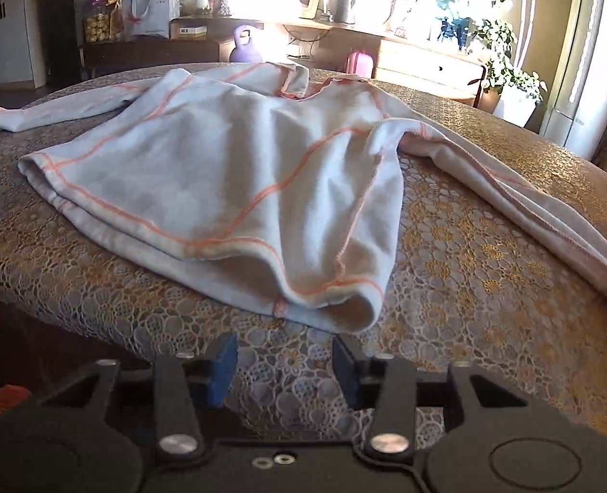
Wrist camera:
* **closer to camera (the surface at (570, 235) vs the surface at (160, 60)):** the surface at (570, 235)
* **range to the surface at (458, 201):** 0.325 m
* **est. distance the surface at (89, 30) to the surface at (137, 286):** 2.531 m
* **the surface at (307, 418) / the surface at (570, 235) distance:** 0.312 m
* **point-to-point distance the surface at (161, 52)–the surface at (160, 60):** 0.058 m
